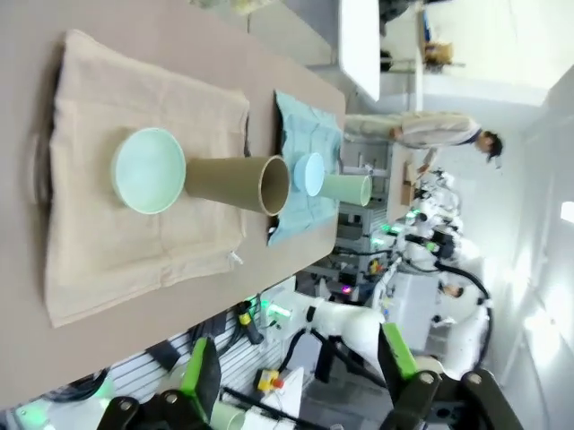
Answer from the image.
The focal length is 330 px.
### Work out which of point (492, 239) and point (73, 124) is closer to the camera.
point (73, 124)

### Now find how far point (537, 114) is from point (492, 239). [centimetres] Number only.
202.1

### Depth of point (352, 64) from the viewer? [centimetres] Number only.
119.7

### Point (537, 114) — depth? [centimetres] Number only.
311.4

